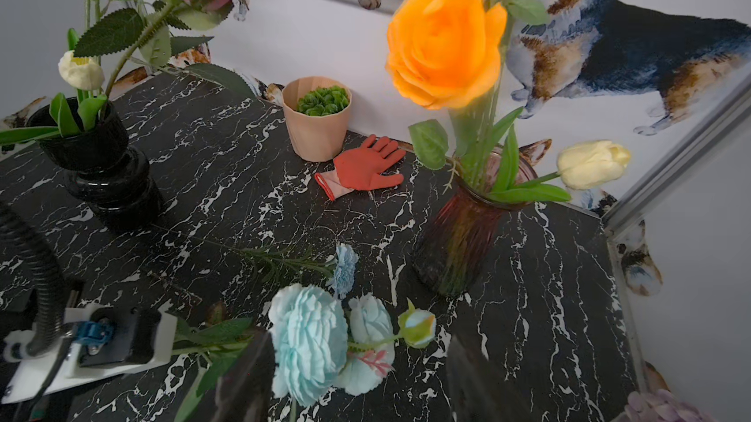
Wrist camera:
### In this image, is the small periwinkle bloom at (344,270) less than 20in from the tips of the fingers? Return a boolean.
true

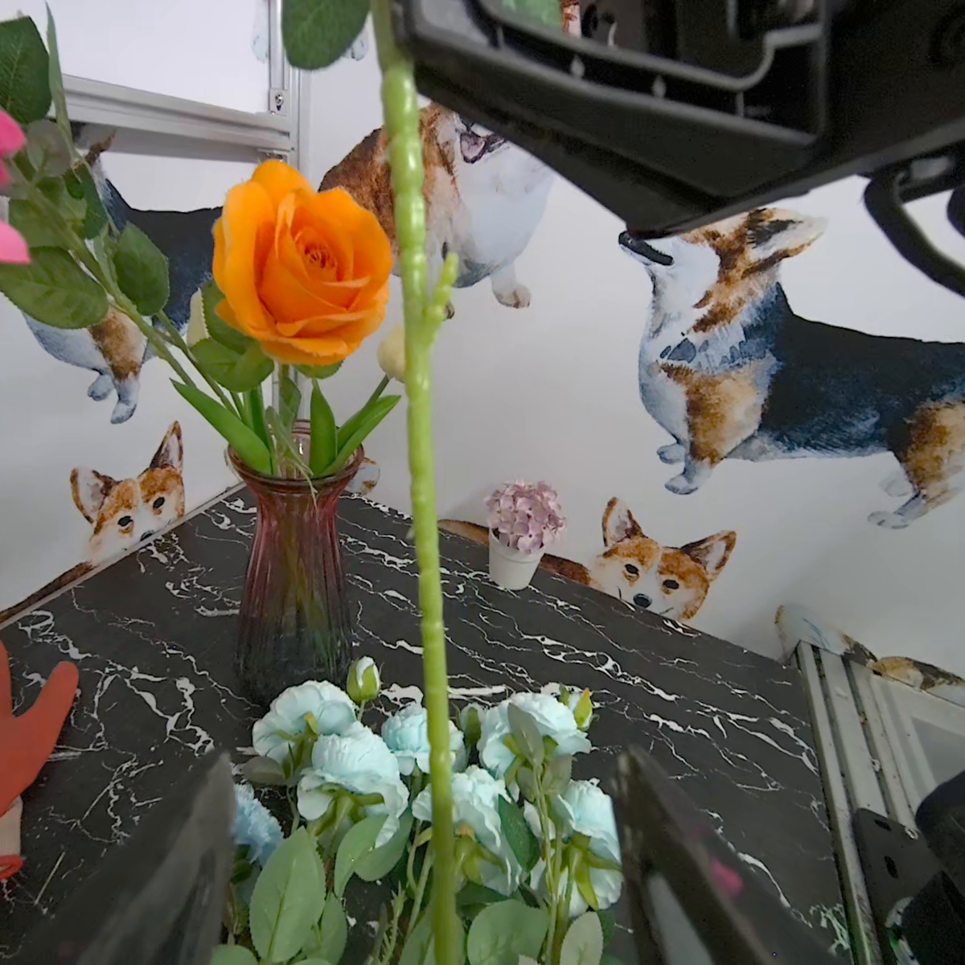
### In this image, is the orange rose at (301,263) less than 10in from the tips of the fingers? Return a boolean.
true

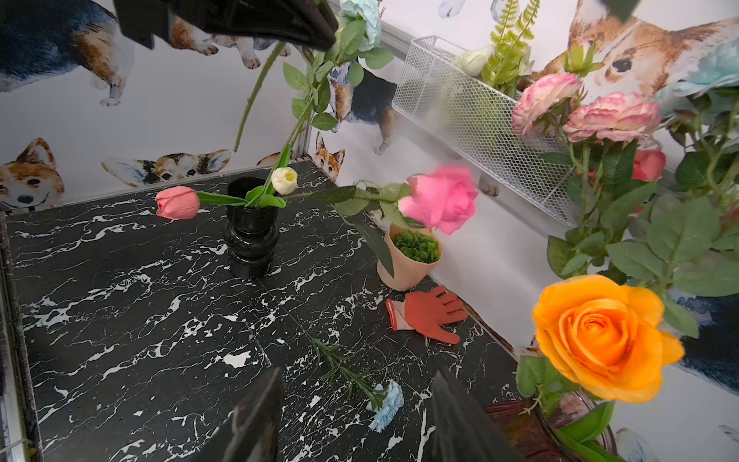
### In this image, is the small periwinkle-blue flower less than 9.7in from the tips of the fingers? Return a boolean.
false

